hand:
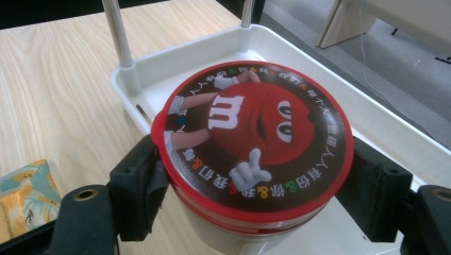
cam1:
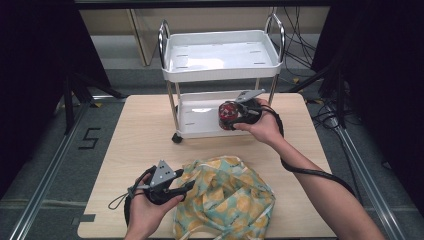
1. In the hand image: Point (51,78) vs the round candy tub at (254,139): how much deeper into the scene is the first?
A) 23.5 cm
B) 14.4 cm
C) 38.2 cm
A
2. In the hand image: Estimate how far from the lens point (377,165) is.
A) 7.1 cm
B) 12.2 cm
A
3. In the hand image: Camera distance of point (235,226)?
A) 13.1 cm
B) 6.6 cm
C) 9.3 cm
B
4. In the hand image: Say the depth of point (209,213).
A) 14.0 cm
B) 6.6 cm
B
